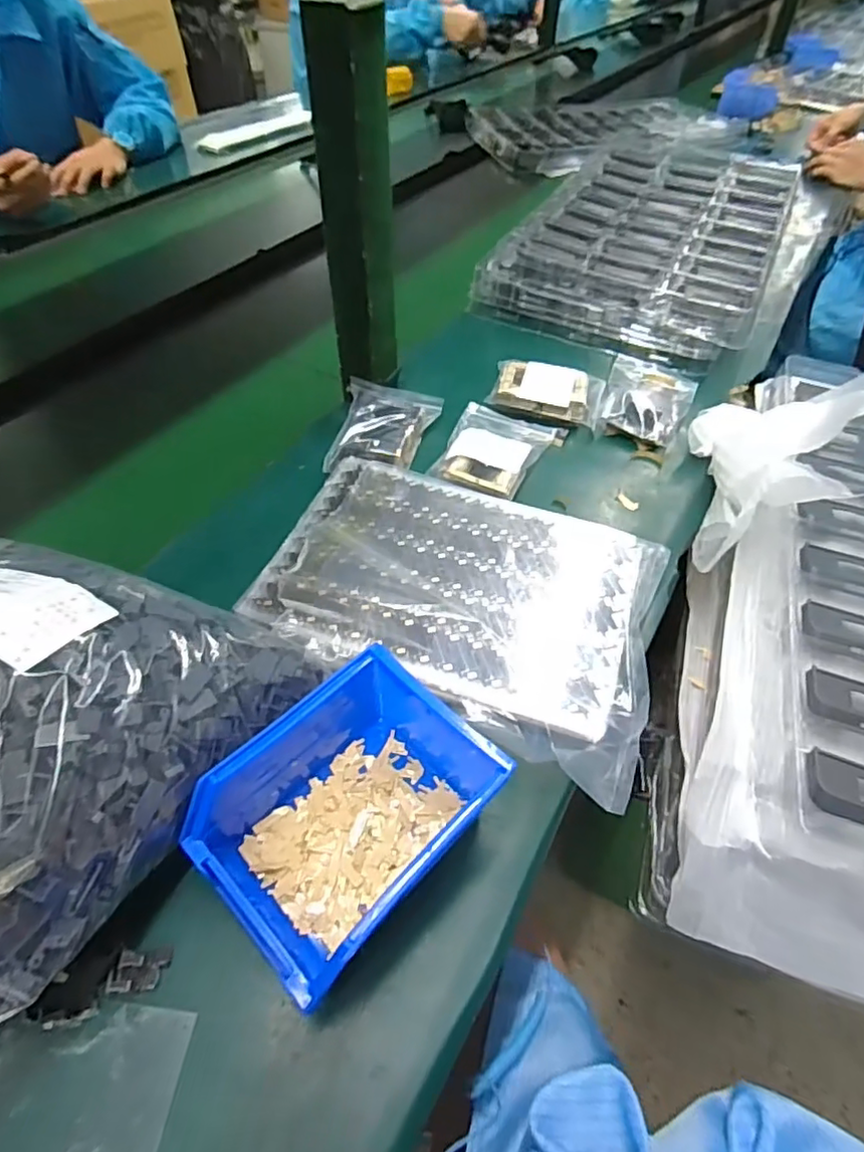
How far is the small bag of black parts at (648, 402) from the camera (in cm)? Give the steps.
Edges: (605, 389), (688, 413)
Actual span ≈ 8.8 cm
Span in the image = √((688 − 605)² + (413 − 389)²) = 86 px
Focal length ≈ 610 px
Distance from the camera = focal length × actual span ÷ span in the image = 610 × 8.8 ÷ 86 = 62.4 cm
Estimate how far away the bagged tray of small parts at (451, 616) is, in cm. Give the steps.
Edges: (252, 583), (633, 785)
Actual span ≈ 30.8 cm
Span in the image = √((633 − 252)² + (785 − 583)²) = 431 px
Distance from the camera = focal length × actual span ÷ span in the image = 610 × 30.8 ÷ 431 = 43.6 cm
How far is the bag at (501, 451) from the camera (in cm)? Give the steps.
Edges: (463, 412), (559, 443)
Actual span ≈ 9.3 cm
Span in the image = √((559 − 463)² + (443 − 412)²) = 101 px
Distance from the camera = focal length × actual span ÷ span in the image = 610 × 9.3 ÷ 101 = 56.2 cm
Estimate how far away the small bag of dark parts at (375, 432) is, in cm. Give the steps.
Edges: (348, 388), (442, 410)
Actual span ≈ 8.7 cm
Span in the image = √((442 − 348)² + (410 − 388)²) = 97 px
Distance from the camera = focal length × actual span ÷ span in the image = 610 × 8.7 ÷ 97 = 54.7 cm
